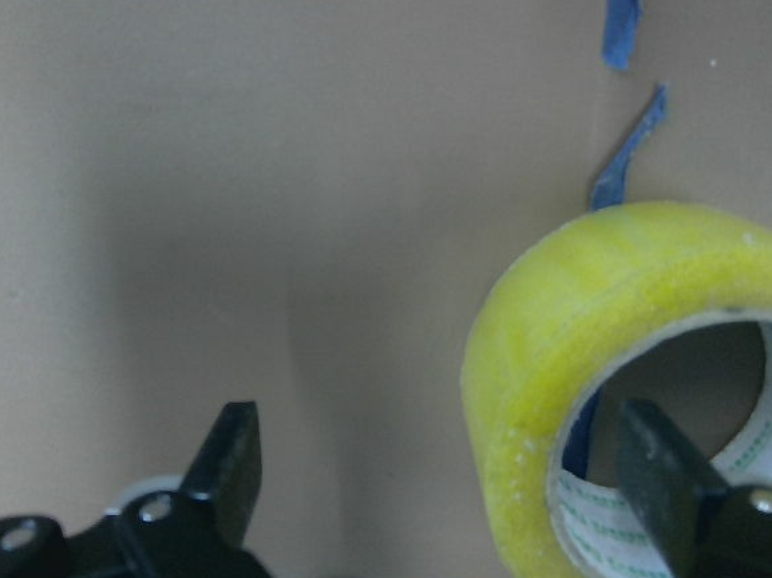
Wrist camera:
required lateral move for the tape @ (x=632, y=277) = right
